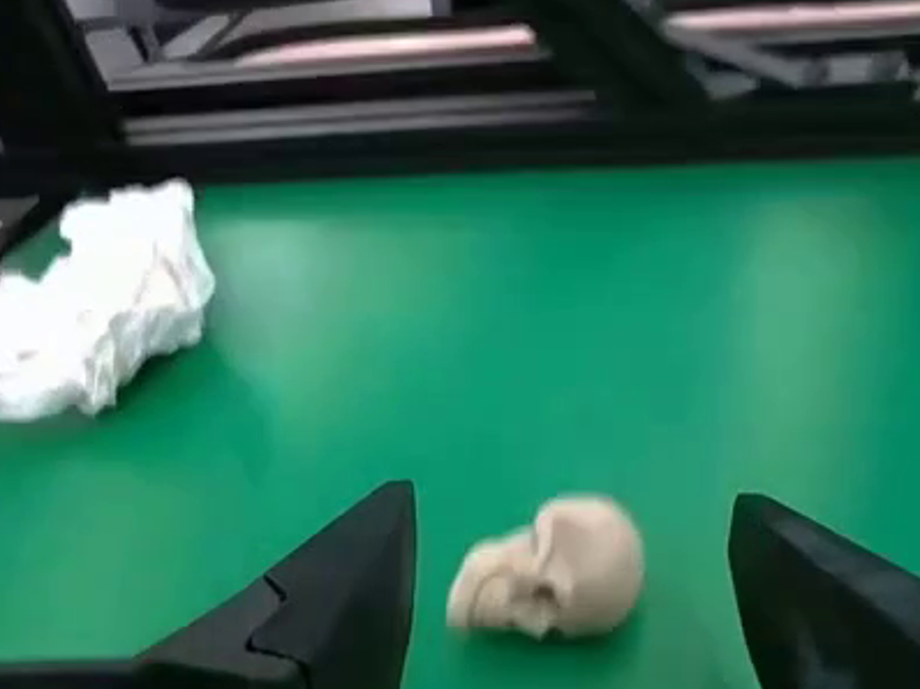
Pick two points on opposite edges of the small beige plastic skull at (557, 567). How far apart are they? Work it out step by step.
Real size ≈ 3.1 cm
Edge pixels: (461, 567), (643, 567)
Size in the image = 643 - 461 = 182 px
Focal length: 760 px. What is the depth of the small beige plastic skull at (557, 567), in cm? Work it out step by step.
Depth = focal length × real size / size in the image = 760 × 3.1 / 182 = 12.9 cm
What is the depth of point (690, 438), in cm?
16.4
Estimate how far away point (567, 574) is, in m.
0.123
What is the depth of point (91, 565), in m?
0.159
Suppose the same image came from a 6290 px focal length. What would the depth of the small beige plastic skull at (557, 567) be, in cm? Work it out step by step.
Depth = focal length × real size / size in the image = 6290 × 3.1 / 182 = 107.1 cm
